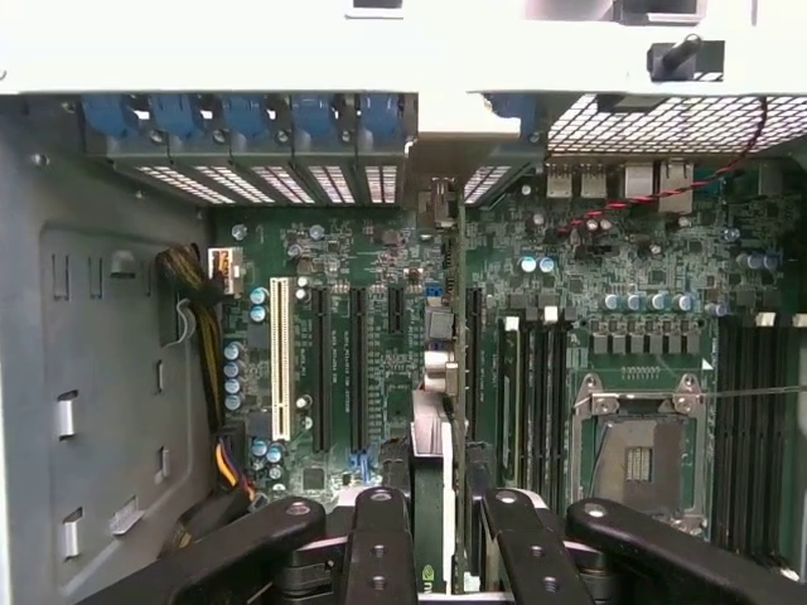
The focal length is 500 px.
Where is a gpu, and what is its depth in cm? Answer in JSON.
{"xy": [430, 454], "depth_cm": 13.4}
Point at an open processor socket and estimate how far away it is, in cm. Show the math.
Position in the image: (638, 454)
Opposite edges: (571, 453), (704, 453)
Size in the image = 704 - 571 = 133 px
Physical size ≈ 7.6 cm
Depth = focal length × physical size / size in the image = 500 × 7.6 / 133 = 28.6 cm
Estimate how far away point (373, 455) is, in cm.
27.4
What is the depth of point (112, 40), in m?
0.117
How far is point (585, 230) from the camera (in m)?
0.267
